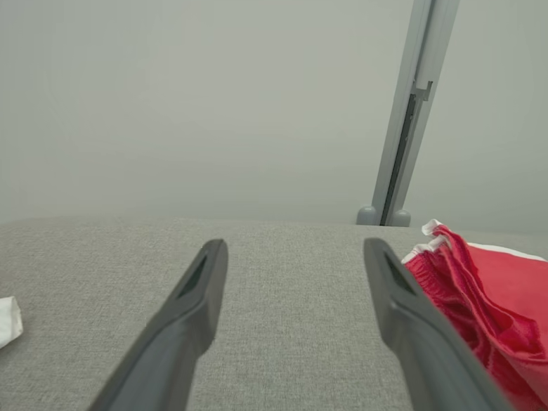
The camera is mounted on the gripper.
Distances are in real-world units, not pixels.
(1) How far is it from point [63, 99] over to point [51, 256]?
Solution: Straight line: 17.5 inches.
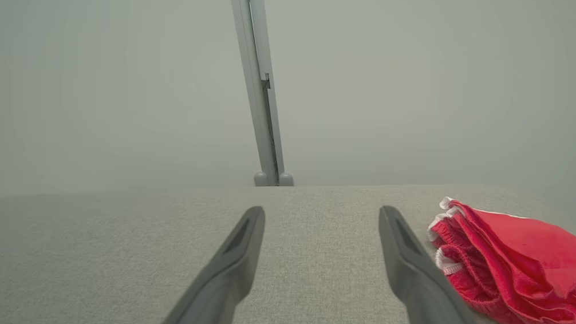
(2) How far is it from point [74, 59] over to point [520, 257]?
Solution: Straight line: 38.5 inches.
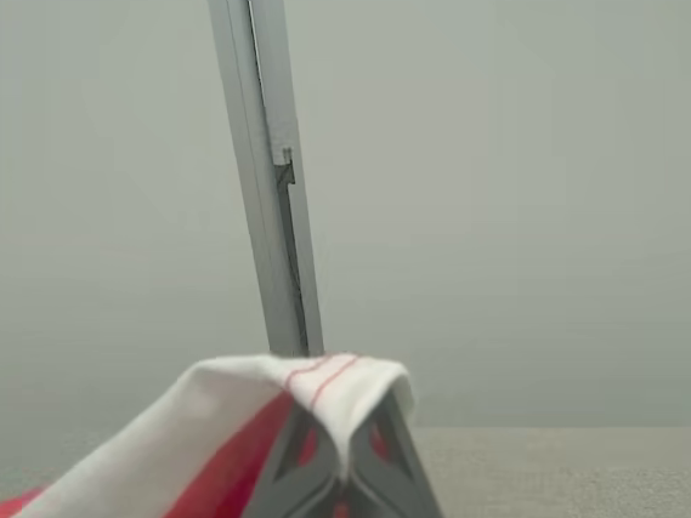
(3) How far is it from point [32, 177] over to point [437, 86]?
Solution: Straight line: 18.1 inches.
